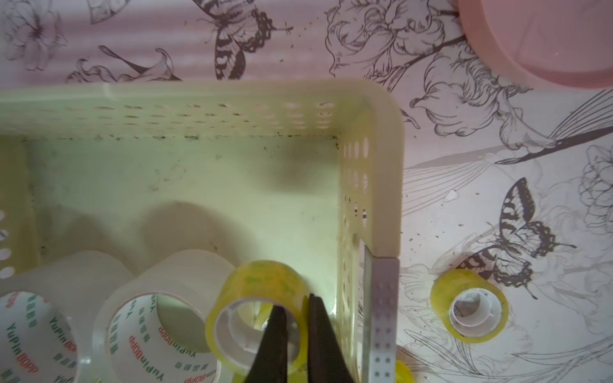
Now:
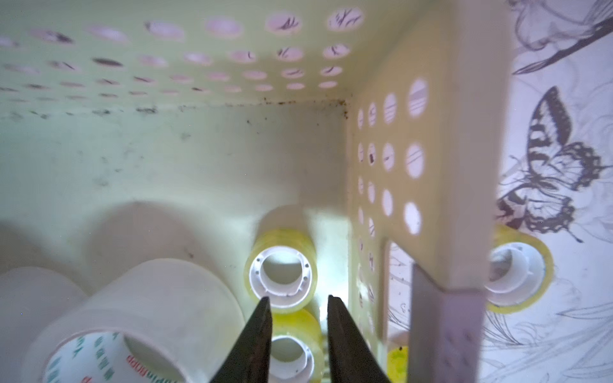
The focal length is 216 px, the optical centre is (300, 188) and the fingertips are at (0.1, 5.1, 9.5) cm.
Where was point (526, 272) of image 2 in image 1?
[488, 314]
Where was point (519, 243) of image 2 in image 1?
[485, 289]
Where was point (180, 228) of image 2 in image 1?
[209, 224]
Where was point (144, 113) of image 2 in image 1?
[190, 139]
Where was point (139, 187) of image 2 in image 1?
[180, 192]
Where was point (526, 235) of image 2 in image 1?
[491, 284]
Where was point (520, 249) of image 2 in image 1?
[485, 295]
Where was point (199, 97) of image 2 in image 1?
[231, 130]
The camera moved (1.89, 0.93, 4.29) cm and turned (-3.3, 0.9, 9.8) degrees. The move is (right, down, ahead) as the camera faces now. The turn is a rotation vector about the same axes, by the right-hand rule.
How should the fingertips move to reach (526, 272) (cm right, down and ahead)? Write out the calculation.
Match in image 1: (488, 314)
Lens distortion: small
Corrected for the turn = (488, 314) rotated by (3.3, -0.9, -9.8) degrees = (494, 265)
Parallax in x = 494 − 526 = -32 px
Pixels from centre = 494 − 300 = 194 px
Depth = (focal length × move right − pixels from centre × move ahead) ÷ parallax = (216 × 1.89 − 194 × 4.29) ÷ (-32) = (408.24 − 832.26) ÷ (-32) = -424.02 ÷ (-32) = 13.3 cm
Right of the camera ≈ 14.0 cm
Down from the camera ≈ 4.9 cm
From the fingertips = (right, down, depth) − fingertips = (14.0, 4.9, 13.3) − (0.1, 5.1, 9.5) = (13.9, -0.2, 3.8) cm
Is that point where the fingertips would close? no
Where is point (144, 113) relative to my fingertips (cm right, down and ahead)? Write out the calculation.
Match in image 1: (190, 139)
Lens distortion: small
Corrected for the turn = (190, 139) rotated by (3.3, -0.9, -9.8) degrees = (176, 146)
Parallax in y = 146 − 113 = 33 px
Pixels from centre = 146 − 188 = -42 px
Depth = (focal length × move down − pixels from centre × move ahead) ÷ parallax = (216 × 0.93 − (-42) × 4.29) ÷ 33 = (200.88 − (-180.18)) ÷ 33 = 381.06 ÷ 33 = 11.5 cm
Right of the camera ≈ -8.3 cm
Down from the camera ≈ -3.7 cm
From the fingertips = (right, down, depth) − fingertips = (-8.3, -3.7, 11.5) − (0.1, 5.1, 9.5) = (-8.4, -8.8, 2.0) cm
Is that point where the fingertips would close? no
